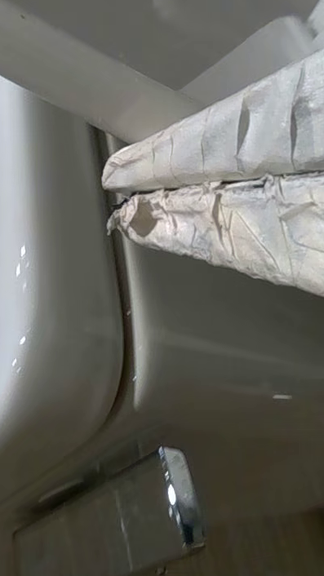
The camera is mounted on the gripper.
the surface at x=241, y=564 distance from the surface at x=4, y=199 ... 45.9 cm
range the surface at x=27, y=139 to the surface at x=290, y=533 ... 51.9 cm
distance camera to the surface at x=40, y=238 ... 13.5 cm
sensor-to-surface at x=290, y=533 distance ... 54.9 cm
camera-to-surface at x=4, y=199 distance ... 14.5 cm
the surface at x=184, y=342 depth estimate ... 15.4 cm
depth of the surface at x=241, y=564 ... 49.6 cm
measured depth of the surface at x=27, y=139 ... 15.2 cm
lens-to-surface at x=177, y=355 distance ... 15.3 cm
